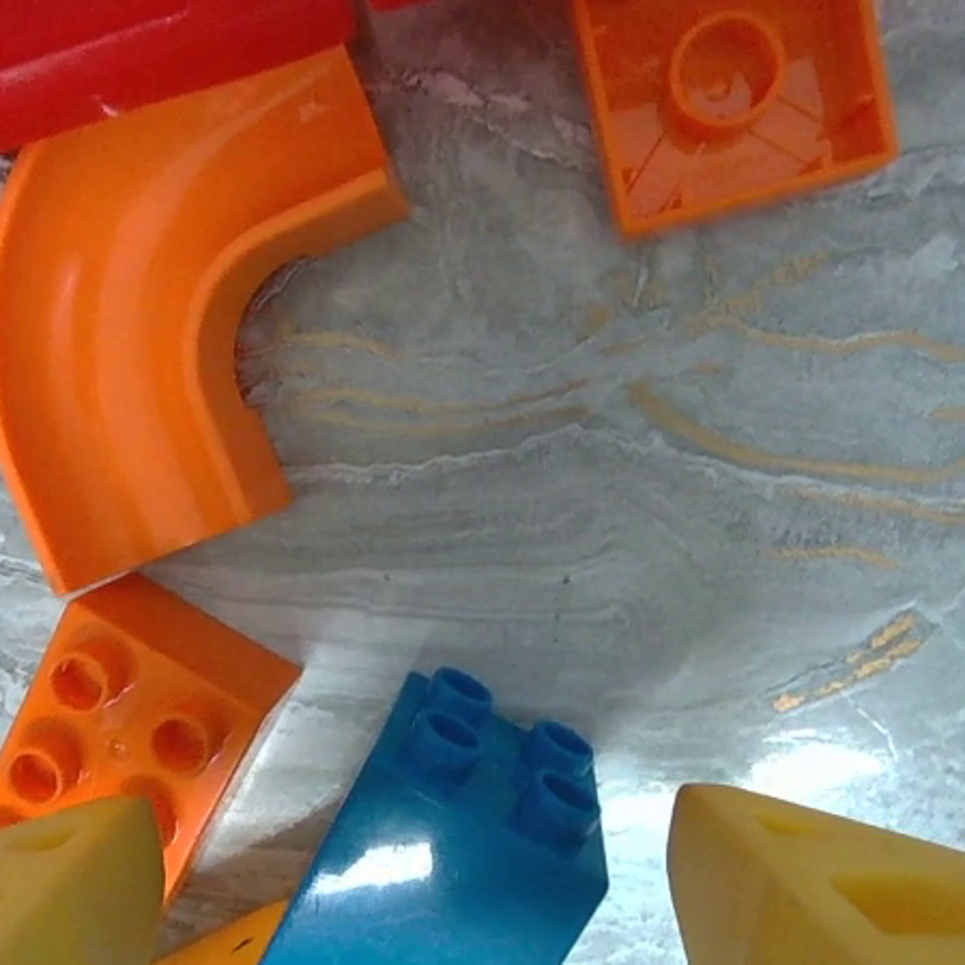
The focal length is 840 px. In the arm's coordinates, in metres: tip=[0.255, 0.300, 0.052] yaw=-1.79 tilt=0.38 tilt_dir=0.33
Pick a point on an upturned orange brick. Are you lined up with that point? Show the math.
Upturned orange brick: pixel (727, 97)
Going straight down, the gripper lands at: (426, 811)
Gap right in the image ≈ 0.035 m
Gap up in the image ≈ 0.085 m
Image right, in the arm's axes = (cos(yaw), sin(yaw)) = (cos(-1.79), sin(-1.79)) = (-0.217, -0.976)
Image up, in the arm's axes = (-sin(yaw), cos(yaw)) = (0.976, -0.217)
Move = gap right × image right + gap up × image up = 0.035 × (-0.217, -0.976) + 0.085 × (0.976, -0.217) = (0.075, -0.053) m
New position = tip + move = (0.255, 0.300) + (0.075, -0.053) = (0.330, 0.247) m
Length of the move = √(0.075² + (-0.053)²) = 0.092 m
Lined up (within 0.02 m)? 0.092 ≥ 0.02, so no
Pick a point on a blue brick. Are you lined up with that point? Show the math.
Blue brick: pixel (448, 860)
Going straight down, the gripper lands at: (426, 811)
Gap right in the image ≈ 0.002 m
Gap up in the image ≈ -0.007 m
Image right, in the arm's axes = (cos(yaw), sin(yaw)) = (cos(-1.79), sin(-1.79)) = (-0.217, -0.976)
Image up, in the arm's axes = (-sin(yaw), cos(yaw)) = (0.976, -0.217)
Move = gap right × image right + gap up × image up = 0.002 × (-0.217, -0.976) + (-0.007) × (0.976, -0.217) = (-0.007, 0.000) m
New position = tip + move = (0.255, 0.300) + (-0.007, 0.000) = (0.248, 0.300) m
Length of the move = √((-0.007)² + 0.000²) = 0.007 m
Lined up (within 0.02 m)? 0.007 < 0.02, so yes
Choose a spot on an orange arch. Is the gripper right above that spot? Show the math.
Orange arch: pixel (136, 321)
Going straight down, the gripper lands at: (426, 811)
Gap right in the image ≈ -0.040 m
Gap up in the image ≈ 0.060 m
Image right, in the arm's axes = (cos(yaw), sin(yaw)) = (cos(-1.79), sin(-1.79)) = (-0.217, -0.976)
Image up, in the arm's axes = (-sin(yaw), cos(yaw)) = (0.976, -0.217)
Move = gap right × image right + gap up × image up = -0.040 × (-0.217, -0.976) + 0.060 × (0.976, -0.217) = (0.067, 0.026) m
New position = tip + move = (0.255, 0.300) + (0.067, 0.026) = (0.322, 0.326) m
Length of the move = √(0.067² + 0.026²) = 0.072 m
Lined up (within 0.02 m)? 0.072 ≥ 0.02, so no
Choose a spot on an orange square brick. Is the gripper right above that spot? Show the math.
Orange square brick: pixel (123, 731)
Going straight down, the gripper lands at: (426, 811)
Gap right in the image ≈ -0.045 m
Gap up in the image ≈ 0.003 m
Image right, in the arm's axes = (cos(yaw), sin(yaw)) = (cos(-1.79), sin(-1.79)) = (-0.217, -0.976)
Image up, in the arm's axes = (-sin(yaw), cos(yaw)) = (0.976, -0.217)
Move = gap right × image right + gap up × image up = -0.045 × (-0.217, -0.976) + 0.003 × (0.976, -0.217) = (0.013, 0.043) m
New position = tip + move = (0.255, 0.300) + (0.013, 0.043) = (0.268, 0.343) m
Length of the move = √(0.013² + 0.043²) = 0.045 m
Lined up (within 0.02 m)? 0.045 ≥ 0.02, so no
